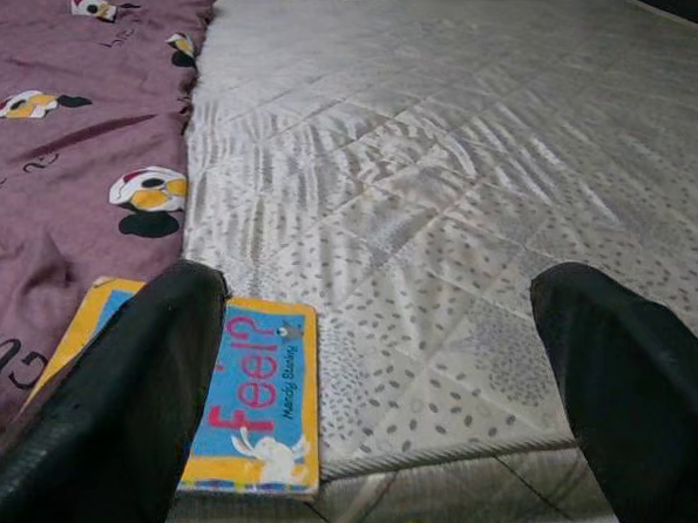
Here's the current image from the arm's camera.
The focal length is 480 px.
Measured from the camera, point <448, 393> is 36.5 cm away.
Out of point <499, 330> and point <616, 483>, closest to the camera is point <616, 483>.
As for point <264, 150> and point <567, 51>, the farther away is point <567, 51>.
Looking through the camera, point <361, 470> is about 32.0 cm away.
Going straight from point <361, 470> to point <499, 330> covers 17.1 cm.
